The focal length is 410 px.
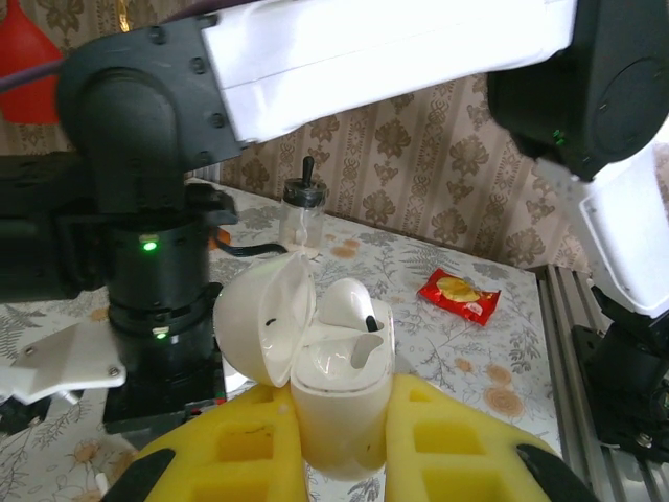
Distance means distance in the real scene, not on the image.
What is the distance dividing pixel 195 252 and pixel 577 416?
1.339 feet

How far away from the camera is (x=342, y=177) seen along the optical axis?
2.677 feet

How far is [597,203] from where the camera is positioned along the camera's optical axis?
0.923ft

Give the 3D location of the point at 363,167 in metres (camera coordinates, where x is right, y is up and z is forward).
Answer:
(0.049, 0.163, 0.792)

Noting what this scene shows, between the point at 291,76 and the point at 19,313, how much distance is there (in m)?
0.416

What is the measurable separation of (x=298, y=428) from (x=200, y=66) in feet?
0.493

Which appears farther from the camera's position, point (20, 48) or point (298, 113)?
point (20, 48)

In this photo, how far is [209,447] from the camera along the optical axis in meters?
0.064

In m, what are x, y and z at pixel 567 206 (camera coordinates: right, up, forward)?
(0.177, 0.035, 0.312)

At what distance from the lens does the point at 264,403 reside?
7.7 cm

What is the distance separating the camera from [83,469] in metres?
0.287

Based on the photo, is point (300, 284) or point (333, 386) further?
point (300, 284)

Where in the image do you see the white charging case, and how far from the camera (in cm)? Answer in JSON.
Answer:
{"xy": [340, 404], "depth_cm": 7.2}

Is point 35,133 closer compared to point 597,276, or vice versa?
point 597,276

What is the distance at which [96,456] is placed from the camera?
297 millimetres

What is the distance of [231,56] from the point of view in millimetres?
169

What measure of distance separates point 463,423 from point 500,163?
2.307 feet

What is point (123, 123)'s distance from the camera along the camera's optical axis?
15.7 centimetres
